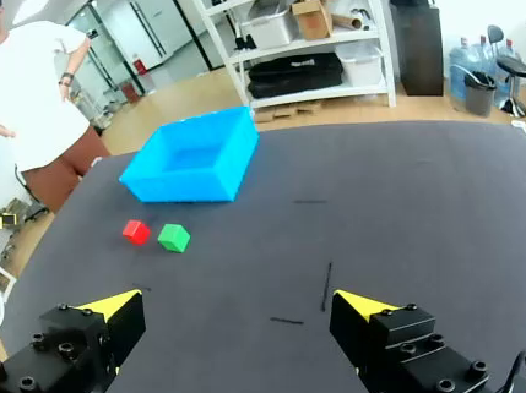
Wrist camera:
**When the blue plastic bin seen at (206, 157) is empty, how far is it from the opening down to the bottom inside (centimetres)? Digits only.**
7.2

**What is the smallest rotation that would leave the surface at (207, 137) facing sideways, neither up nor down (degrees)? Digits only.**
5

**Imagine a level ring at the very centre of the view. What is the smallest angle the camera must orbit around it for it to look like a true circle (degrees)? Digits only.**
47

